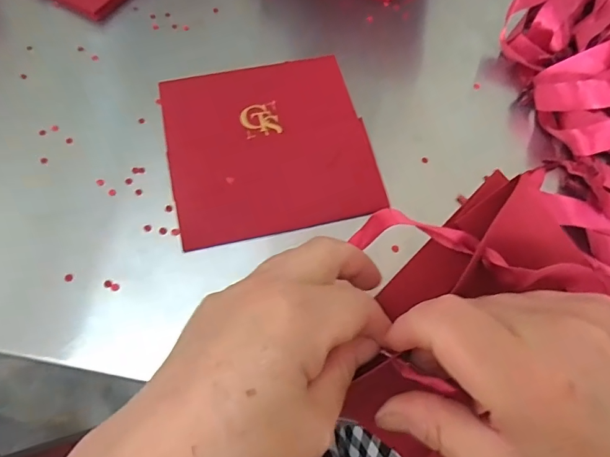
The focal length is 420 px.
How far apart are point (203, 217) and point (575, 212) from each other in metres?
0.245

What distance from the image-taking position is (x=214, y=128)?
11.97 inches

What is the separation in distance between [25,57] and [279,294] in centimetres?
32.4

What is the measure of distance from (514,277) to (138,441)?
0.172 m

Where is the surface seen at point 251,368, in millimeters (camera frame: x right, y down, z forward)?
(-19, 49, 148)

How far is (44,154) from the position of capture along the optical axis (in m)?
0.301

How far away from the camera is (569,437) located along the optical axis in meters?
0.135

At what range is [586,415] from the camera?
0.133 m

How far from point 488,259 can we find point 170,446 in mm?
154

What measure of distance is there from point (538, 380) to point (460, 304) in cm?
3.5

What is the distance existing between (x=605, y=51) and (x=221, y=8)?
0.309m

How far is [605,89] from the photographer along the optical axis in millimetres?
299

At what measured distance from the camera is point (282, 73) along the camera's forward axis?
1.095 feet

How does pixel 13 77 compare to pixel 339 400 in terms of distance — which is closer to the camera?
pixel 339 400

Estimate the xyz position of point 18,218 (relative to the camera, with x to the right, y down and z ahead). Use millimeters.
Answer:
(-189, -6, 279)

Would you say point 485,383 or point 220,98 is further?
point 220,98

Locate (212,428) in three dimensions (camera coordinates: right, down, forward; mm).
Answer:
(-31, 68, 144)

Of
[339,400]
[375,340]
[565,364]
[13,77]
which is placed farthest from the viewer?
[13,77]

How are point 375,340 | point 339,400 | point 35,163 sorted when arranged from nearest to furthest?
point 339,400 < point 375,340 < point 35,163

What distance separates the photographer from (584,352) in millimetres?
142

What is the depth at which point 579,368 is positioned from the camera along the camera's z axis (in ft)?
0.455

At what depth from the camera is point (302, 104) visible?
1.045ft

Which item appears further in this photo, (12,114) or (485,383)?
(12,114)
